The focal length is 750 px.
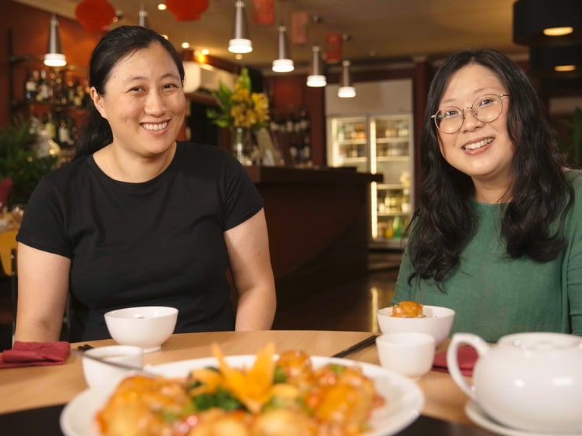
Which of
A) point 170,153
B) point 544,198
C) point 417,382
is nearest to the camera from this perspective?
point 417,382

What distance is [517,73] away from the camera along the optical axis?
170 centimetres

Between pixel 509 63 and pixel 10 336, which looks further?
pixel 10 336

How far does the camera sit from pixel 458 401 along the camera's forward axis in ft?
3.33

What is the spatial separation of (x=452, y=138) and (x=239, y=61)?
9.52 metres

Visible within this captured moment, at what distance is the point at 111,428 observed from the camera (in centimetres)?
71

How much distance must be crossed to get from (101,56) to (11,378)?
0.94m

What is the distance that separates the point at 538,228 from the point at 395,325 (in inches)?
21.6

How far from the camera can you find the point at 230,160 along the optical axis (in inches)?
80.7

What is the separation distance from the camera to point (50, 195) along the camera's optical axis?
1.86m

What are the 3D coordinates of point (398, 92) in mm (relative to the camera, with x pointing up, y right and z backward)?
(1859, 1590, -11094)

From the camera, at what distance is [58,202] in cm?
185

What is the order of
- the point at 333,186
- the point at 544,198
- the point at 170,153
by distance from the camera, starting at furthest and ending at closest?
the point at 333,186, the point at 170,153, the point at 544,198

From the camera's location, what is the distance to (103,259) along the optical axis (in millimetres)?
1818

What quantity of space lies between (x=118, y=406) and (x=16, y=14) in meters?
6.87

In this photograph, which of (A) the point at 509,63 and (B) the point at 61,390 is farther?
(A) the point at 509,63

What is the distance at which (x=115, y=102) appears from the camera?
1.86 metres

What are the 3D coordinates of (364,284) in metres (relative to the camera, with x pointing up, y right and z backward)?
(-0.70, 0.77, -7.82)

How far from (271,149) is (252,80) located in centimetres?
563

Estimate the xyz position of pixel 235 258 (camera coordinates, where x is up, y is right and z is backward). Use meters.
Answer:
(-0.11, -0.15, -2.01)

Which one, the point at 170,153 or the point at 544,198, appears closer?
the point at 544,198

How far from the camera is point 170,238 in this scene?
186 cm

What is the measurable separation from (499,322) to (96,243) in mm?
965
